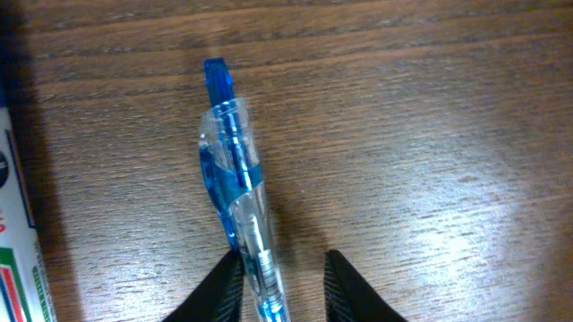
Q: How far away does the surface at (543, 123) sit from the point where this was shot?
A: 0.089m
Q: How far does the camera sit from the surface at (83, 296)?
A: 0.100m
Q: the depth at the surface at (218, 214)?
A: 0.083m
Q: What's the depth to the surface at (72, 98)?
A: 0.077m
